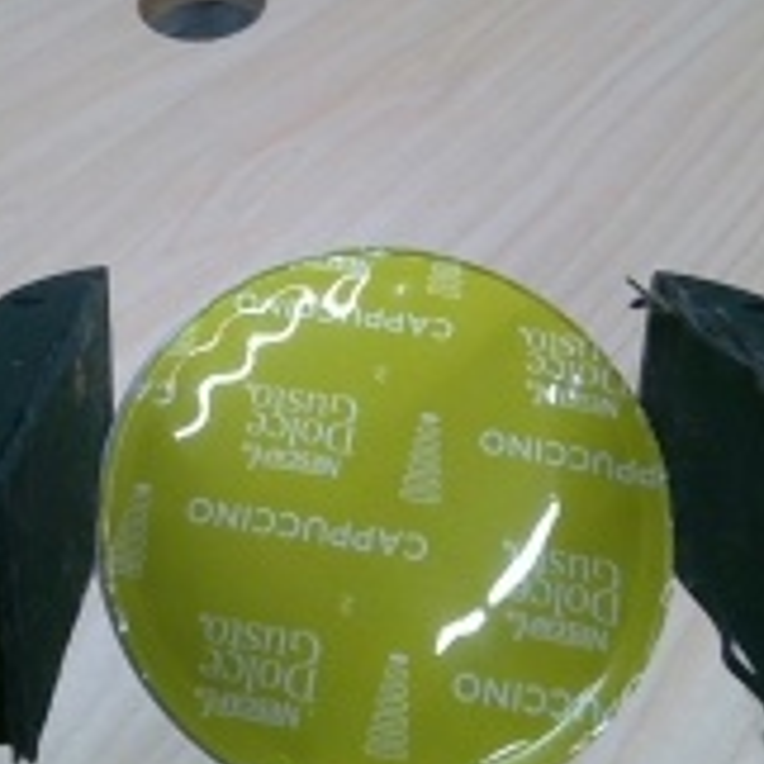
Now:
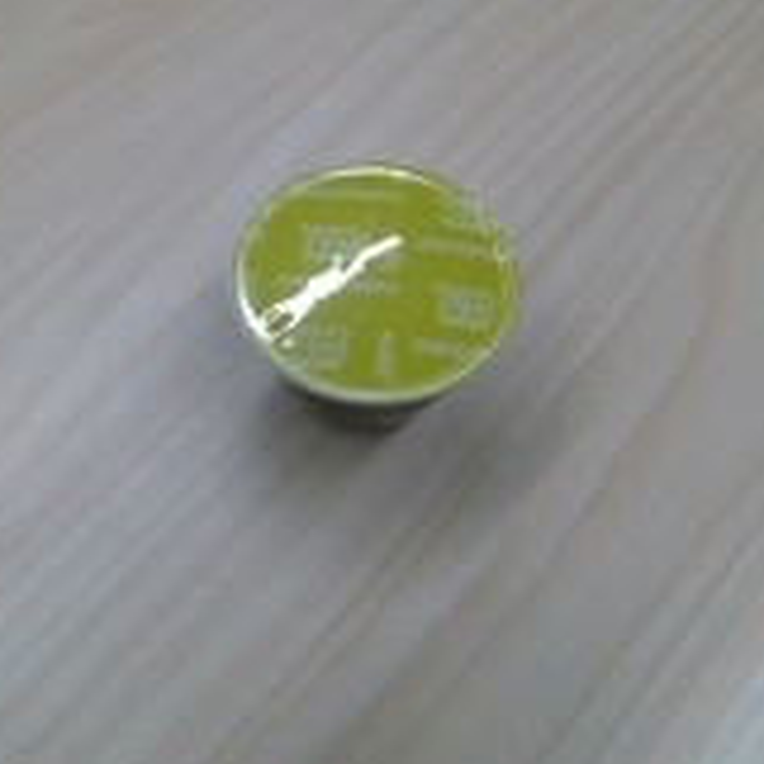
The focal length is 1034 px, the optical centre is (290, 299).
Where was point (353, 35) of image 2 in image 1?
hidden
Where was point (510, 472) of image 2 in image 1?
hidden
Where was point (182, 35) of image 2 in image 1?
[259, 268]
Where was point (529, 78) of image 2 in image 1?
[566, 306]
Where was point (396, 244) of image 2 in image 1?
hidden
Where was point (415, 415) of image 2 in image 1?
hidden
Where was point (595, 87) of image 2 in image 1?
[625, 315]
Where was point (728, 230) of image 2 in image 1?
hidden
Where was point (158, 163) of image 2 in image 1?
hidden
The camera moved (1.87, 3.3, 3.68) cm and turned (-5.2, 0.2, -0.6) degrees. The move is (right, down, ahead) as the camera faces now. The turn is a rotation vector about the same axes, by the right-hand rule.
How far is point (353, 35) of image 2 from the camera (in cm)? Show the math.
Match in image 1: hidden, so can't triangulate
Estimated depth ≈ 27.8 cm
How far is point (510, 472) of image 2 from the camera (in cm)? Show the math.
Match in image 1: hidden, so can't triangulate
Estimated depth ≈ 20.9 cm
